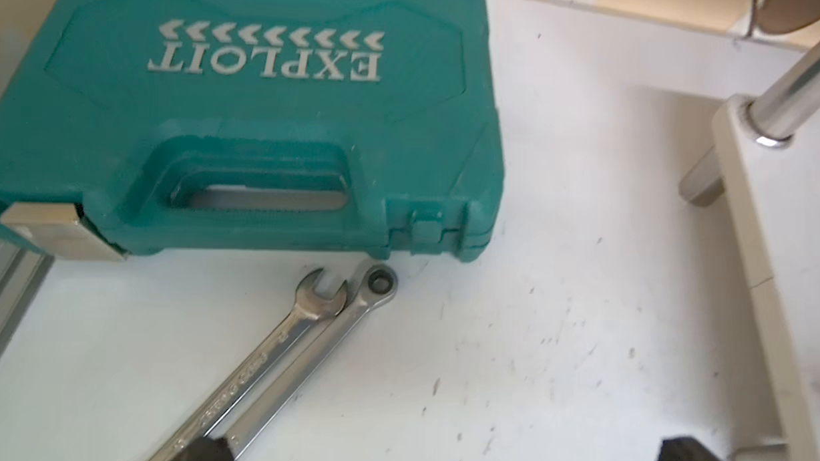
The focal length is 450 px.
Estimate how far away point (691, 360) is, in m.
0.24
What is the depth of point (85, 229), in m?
0.20
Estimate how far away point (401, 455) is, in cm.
20.7
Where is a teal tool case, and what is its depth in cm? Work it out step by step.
Position in the image: (238, 99)
Opposite edges: (4, 93), (494, 97)
Apparent span = √((494 - 4)² + (97 - 93)²) = 490 px
Real span ≈ 23.4 cm
Distance from the camera = focal length · real span / apparent span = 450 · 23.4 / 490 = 21.5 cm
